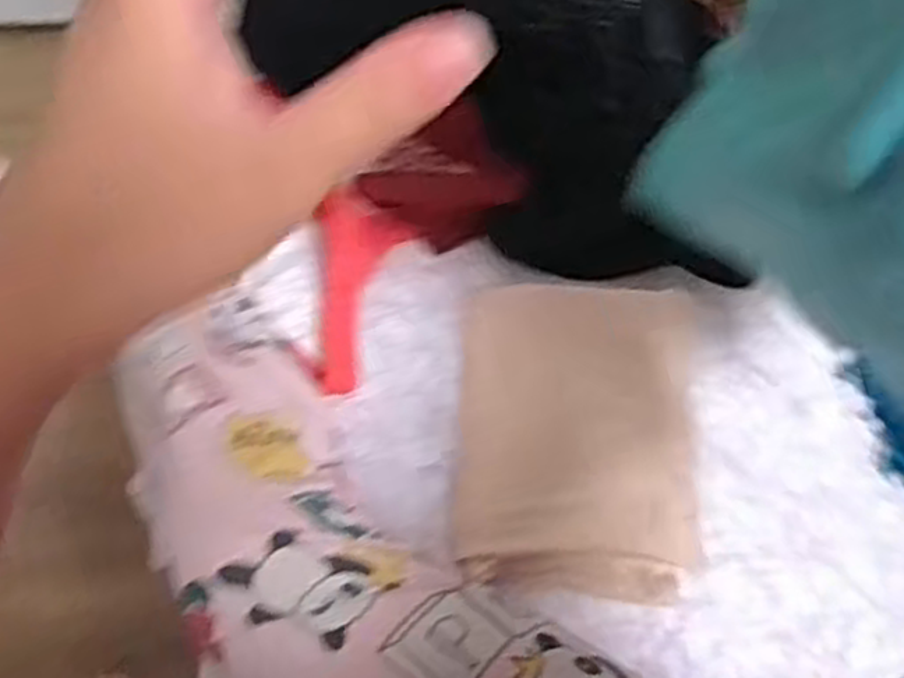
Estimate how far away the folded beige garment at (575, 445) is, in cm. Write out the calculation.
Edges: (575, 285), (575, 592)
Real size ≈ 20.4 cm
Apparent size = 592 - 285 = 307 px
Focal length ≈ 1040 px
Depth = focal length * real size / apparent size = 1040 * 20.4 / 307 = 69.1 cm
